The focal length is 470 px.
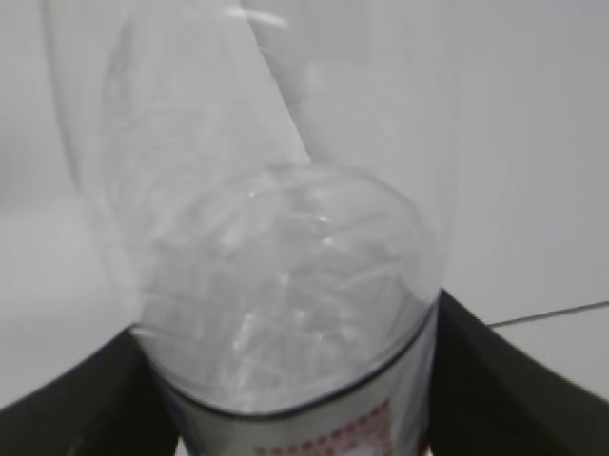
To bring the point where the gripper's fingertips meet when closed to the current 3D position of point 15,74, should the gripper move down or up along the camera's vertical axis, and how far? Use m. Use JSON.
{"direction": "up", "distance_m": 0.096}

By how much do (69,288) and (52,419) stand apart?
175 mm

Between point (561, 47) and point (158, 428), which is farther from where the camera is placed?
point (561, 47)

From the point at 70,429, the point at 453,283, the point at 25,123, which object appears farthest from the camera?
the point at 453,283

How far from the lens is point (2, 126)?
228mm

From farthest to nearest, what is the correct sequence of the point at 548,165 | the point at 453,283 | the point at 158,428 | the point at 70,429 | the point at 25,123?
the point at 453,283
the point at 548,165
the point at 25,123
the point at 158,428
the point at 70,429

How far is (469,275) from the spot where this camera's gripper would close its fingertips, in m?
0.233

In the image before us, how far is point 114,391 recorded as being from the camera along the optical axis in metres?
0.072

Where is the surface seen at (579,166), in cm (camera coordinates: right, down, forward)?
(15.5, -2.5, 26.7)

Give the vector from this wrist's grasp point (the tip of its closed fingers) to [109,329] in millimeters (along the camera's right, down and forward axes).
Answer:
(-94, 32, 106)

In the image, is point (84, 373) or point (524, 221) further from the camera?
point (524, 221)

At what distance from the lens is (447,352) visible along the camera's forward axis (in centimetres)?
9.3

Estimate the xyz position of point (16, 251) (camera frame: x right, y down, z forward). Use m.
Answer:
(-0.131, 0.018, 0.212)

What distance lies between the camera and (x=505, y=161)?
292 millimetres

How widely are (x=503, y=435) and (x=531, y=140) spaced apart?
24.8cm

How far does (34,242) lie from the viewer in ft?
0.718

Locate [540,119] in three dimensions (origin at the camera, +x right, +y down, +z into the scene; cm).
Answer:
(13.6, -5.3, 27.5)

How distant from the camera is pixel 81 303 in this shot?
22.2cm

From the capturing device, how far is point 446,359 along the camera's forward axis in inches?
3.67

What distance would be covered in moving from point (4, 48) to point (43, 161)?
2.54 inches

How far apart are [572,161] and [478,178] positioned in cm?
5.5

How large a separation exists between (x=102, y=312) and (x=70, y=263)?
2.8 cm

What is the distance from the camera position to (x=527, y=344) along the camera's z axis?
0.309 m

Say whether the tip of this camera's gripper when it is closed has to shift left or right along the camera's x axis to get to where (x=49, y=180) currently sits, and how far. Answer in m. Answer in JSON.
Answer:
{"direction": "left", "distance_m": 0.127}

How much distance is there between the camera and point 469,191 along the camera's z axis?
311 millimetres

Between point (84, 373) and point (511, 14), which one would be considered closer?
point (84, 373)

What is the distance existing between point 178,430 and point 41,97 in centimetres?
21.4
